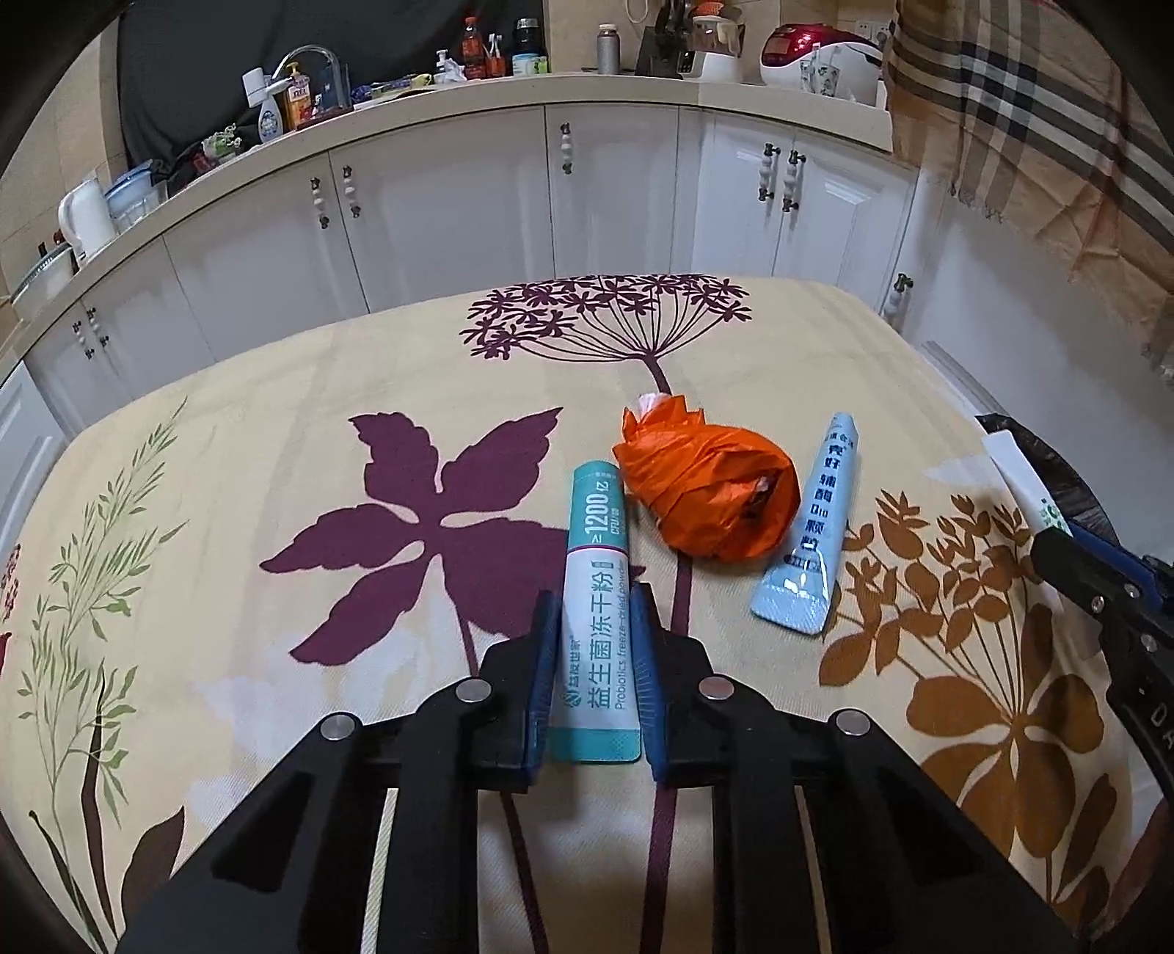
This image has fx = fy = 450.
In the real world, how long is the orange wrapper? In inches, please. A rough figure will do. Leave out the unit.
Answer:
2
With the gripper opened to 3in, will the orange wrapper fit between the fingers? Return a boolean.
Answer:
true
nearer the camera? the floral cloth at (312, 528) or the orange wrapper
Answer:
orange wrapper
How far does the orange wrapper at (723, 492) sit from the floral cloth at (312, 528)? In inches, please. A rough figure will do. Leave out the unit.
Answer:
6
